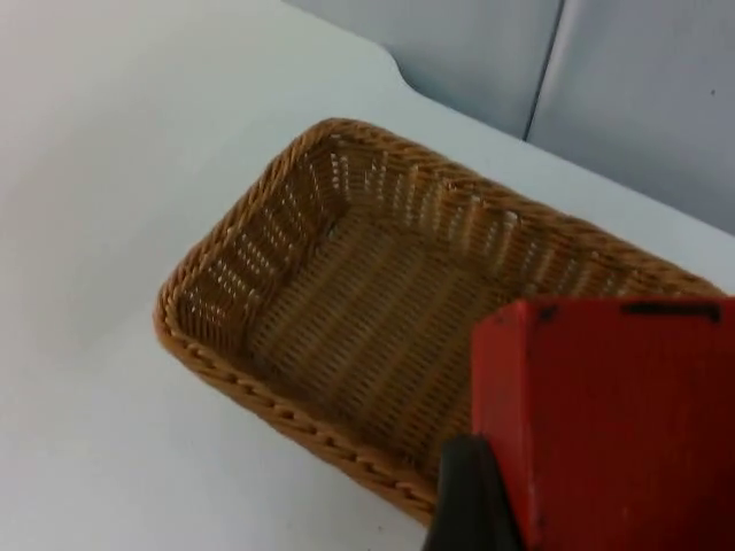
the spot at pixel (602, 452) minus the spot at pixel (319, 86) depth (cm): -47.2
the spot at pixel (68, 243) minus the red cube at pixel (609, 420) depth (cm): 40.0
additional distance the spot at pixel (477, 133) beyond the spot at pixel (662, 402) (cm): 44.4
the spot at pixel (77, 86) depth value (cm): 55.9
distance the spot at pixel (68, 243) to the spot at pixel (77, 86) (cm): 15.0
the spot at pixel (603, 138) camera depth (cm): 52.4
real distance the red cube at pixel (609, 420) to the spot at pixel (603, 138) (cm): 47.9
